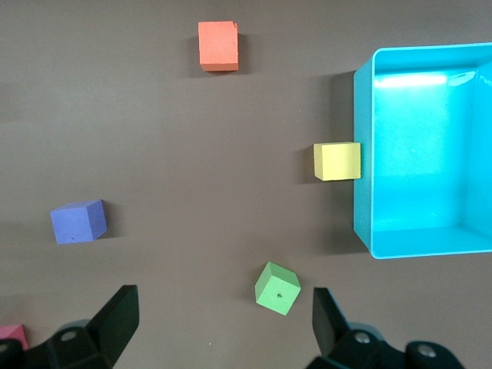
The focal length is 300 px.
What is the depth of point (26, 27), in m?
0.497
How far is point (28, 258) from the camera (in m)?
0.570
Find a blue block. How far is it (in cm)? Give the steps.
Location: (79, 222)
Edges: (76, 203), (81, 241)
Size in the image = sqrt((81 - 76)^2 + (241 - 203)^2) = 38 px
True size ≈ 6.6 cm
Depth = focal length * true size / size in the image = 300 * 6.6 / 38 = 52.1 cm
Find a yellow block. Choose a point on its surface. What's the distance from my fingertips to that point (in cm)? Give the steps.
Where the fingertips would meet: pixel (228, 294), depth ≈ 16.4 cm
Yellow block: pixel (337, 161), depth ≈ 48.6 cm
Ahead = object depth - fingertip depth = 48.6 - 16.4 = 32.2 cm
Right of the fingertips ≈ 15.7 cm
Down from the fingertips ≈ -10.0 cm
Total distance = sqrt(ahead^2 + right^2 + down^2) = sqrt(32.2^2 + 15.7^2 + (-10.0)^2) = 37.2 cm
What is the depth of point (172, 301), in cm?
59.2
